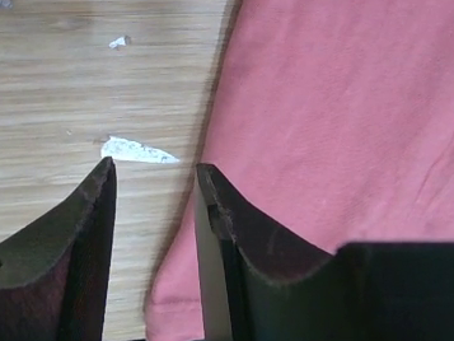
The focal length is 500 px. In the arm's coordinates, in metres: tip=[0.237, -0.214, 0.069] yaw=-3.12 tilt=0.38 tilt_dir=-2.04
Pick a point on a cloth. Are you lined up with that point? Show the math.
Cloth: pixel (394, 99)
Going straight down, the gripper lands at: (131, 79)
Gap right in the image ≈ 0.120 m
Gap up in the image ≈ -0.020 m
Image right, in the arm's axes = (cos(yaw), sin(yaw)) = (cos(-3.12), sin(-3.12)) = (-1.000, -0.022)
Image up, in the arm's axes = (-sin(yaw), cos(yaw)) = (0.022, -1.000)
Move = gap right × image right + gap up × image up = 0.120 × (-1.000, -0.022) + (-0.020) × (0.022, -1.000) = (-0.120, 0.017) m
New position = tip + move = (0.237, -0.214) + (-0.120, 0.017) = (0.117, -0.197) m
Length of the move = √((-0.120)² + 0.017²) = 0.121 m
Lined up (within 0.02 m)? 0.121 ≥ 0.02, so no
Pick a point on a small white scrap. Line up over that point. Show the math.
Small white scrap: pixel (121, 149)
Going straight down, the gripper lands at: (131, 79)
Gap right in the image ≈ -0.005 m
Gap up in the image ≈ -0.034 m
Image right, in the arm's axes = (cos(yaw), sin(yaw)) = (cos(-3.12), sin(-3.12)) = (-1.000, -0.022)
Image up, in the arm's axes = (-sin(yaw), cos(yaw)) = (0.022, -1.000)
Move = gap right × image right + gap up × image up = -0.005 × (-1.000, -0.022) + (-0.034) × (0.022, -1.000) = (0.004, 0.034) m
New position = tip + move = (0.237, -0.214) + (0.004, 0.034) = (0.241, -0.180) m
Length of the move = √(0.004² + 0.034²) = 0.034 m
Already lined up (within 0.02 m)? 0.034 ≥ 0.02, so no
